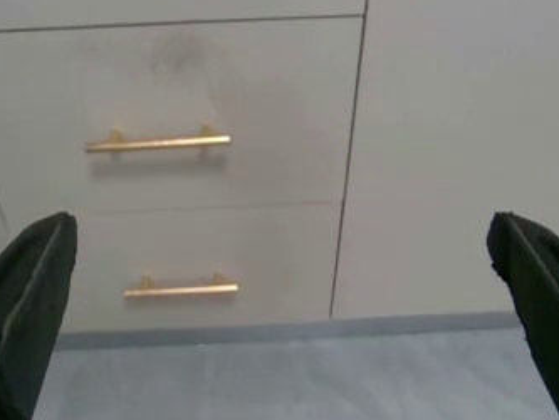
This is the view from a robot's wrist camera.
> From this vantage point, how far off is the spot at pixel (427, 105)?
Roughly 60.0 centimetres from the viewpoint.
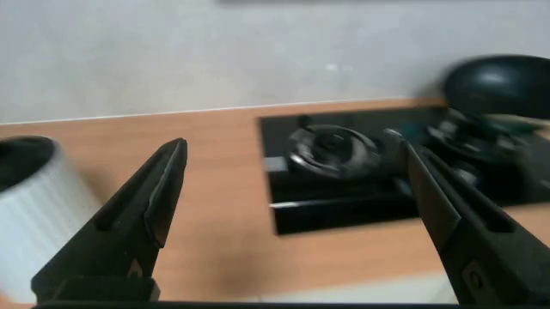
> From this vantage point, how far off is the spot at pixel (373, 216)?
Roughly 47.3 centimetres from the viewpoint.
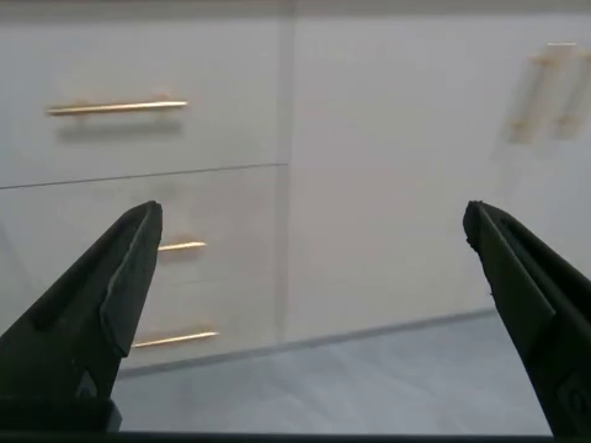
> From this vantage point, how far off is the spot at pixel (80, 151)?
Roughly 50.0 centimetres from the viewpoint.
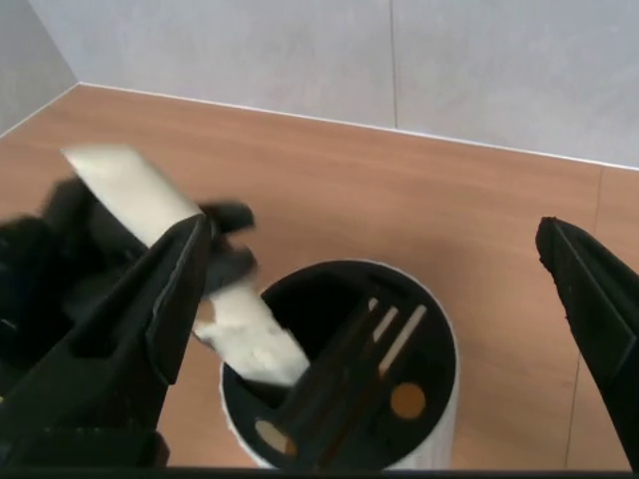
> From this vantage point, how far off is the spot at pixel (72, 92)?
Roughly 99.9 centimetres from the viewpoint.
